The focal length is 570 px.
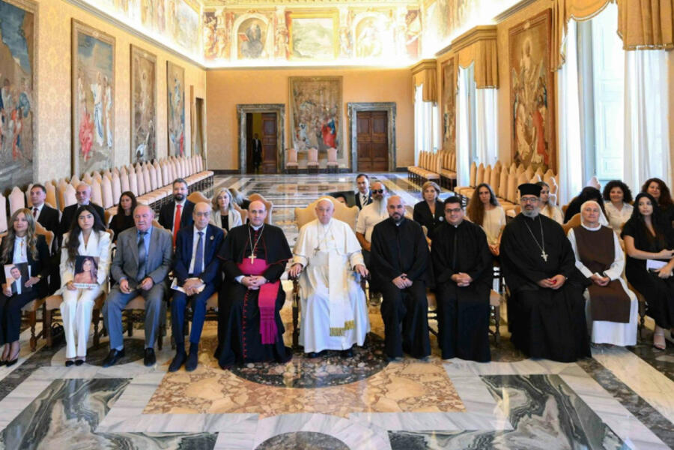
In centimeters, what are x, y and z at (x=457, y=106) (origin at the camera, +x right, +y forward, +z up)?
(346, 1641, 340)

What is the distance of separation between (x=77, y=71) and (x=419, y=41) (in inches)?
656

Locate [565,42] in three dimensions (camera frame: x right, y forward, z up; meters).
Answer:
(3.86, 9.62, 3.08)

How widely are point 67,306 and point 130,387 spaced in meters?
1.01

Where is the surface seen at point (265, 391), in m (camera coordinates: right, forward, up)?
(-0.55, 4.35, -1.27)

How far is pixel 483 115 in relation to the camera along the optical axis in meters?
14.0

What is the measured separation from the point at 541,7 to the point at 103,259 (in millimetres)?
9387

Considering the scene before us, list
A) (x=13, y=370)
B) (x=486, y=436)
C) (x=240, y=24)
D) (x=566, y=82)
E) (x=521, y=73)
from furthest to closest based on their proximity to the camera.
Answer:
(x=240, y=24) > (x=521, y=73) > (x=566, y=82) > (x=13, y=370) > (x=486, y=436)

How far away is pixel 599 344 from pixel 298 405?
2.93 meters

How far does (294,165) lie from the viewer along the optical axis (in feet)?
82.2

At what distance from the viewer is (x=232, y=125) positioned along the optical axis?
25.4 metres

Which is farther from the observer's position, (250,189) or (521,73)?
(250,189)

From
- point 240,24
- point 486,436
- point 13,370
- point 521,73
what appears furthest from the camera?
point 240,24

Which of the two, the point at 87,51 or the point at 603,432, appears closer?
the point at 603,432

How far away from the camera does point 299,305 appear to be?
5.77 metres

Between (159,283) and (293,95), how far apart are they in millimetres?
20982

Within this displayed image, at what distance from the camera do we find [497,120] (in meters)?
13.8

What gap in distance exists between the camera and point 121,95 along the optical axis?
14.2m

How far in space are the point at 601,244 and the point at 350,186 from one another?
14062mm

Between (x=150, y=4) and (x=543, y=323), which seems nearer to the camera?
(x=543, y=323)

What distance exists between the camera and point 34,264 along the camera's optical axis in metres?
5.25

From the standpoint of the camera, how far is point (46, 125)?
10383 mm

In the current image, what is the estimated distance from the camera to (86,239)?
525cm
